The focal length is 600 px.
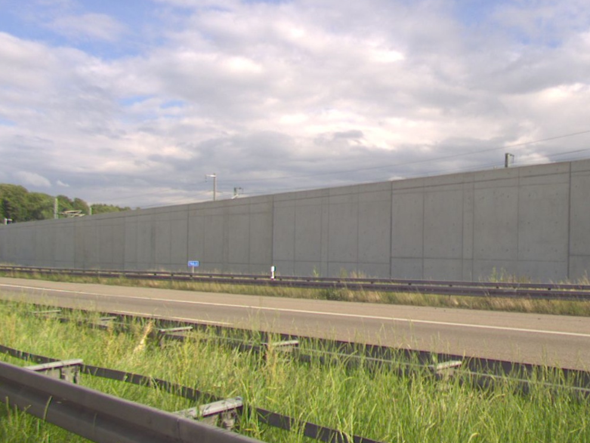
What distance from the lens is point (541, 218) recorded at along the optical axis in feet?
81.3

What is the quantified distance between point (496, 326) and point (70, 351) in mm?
10087

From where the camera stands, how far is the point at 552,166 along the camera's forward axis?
80.5 ft

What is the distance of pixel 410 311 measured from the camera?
63.0 feet

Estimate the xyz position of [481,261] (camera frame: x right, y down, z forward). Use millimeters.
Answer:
(8775, 1797, 26943)

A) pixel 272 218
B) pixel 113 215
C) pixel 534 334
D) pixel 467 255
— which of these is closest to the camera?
pixel 534 334

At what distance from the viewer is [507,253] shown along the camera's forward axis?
26.0 metres

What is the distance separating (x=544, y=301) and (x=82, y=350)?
15.3 meters

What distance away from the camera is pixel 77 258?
2394 inches

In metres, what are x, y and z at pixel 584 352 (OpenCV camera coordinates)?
(5.05, 2.22, 9.65)

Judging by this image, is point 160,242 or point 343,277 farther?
point 160,242

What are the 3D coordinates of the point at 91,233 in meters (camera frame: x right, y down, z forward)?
(-18.32, 1.11, 58.79)

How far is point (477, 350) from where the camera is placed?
10065mm

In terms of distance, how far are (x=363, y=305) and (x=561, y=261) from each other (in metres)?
8.95

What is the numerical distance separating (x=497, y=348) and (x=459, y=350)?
2.69 ft

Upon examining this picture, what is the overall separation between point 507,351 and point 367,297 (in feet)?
47.0

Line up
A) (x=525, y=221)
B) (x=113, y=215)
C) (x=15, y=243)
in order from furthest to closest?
(x=15, y=243)
(x=113, y=215)
(x=525, y=221)

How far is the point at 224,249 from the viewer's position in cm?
4292

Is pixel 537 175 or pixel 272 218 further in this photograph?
pixel 272 218

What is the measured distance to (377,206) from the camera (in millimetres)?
32102

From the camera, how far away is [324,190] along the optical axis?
116 feet

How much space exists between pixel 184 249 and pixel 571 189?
30.5 metres

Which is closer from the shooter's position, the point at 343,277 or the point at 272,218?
the point at 343,277
